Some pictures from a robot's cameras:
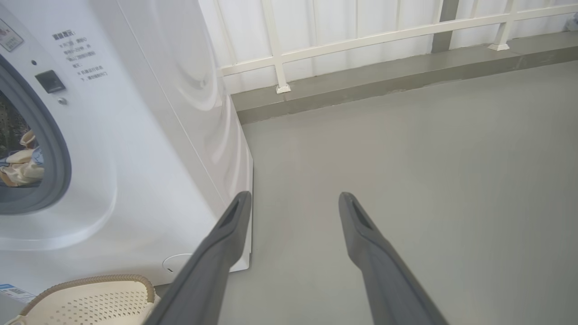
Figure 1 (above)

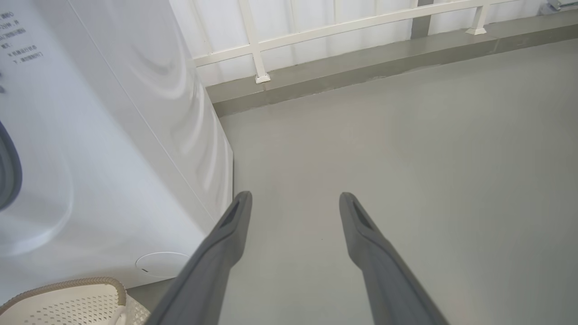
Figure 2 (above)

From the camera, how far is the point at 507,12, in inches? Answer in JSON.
{"value_in": 44.3}
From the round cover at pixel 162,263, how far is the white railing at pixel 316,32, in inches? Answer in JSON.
{"value_in": 43.3}
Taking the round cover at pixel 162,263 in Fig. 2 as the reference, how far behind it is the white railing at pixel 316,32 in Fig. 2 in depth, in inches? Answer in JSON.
{"value_in": 22.9}
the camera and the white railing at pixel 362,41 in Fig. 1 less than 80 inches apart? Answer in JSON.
{"value": true}
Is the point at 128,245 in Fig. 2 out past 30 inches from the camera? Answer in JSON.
{"value": false}
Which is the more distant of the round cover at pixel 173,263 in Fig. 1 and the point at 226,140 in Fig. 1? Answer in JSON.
{"value": "point at 226,140 in Fig. 1"}
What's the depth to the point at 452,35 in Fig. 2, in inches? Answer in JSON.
{"value_in": 44.0}
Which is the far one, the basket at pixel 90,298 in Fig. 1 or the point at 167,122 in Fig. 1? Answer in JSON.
{"value": "basket at pixel 90,298 in Fig. 1"}
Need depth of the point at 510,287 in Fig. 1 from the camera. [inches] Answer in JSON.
{"value_in": 15.4}
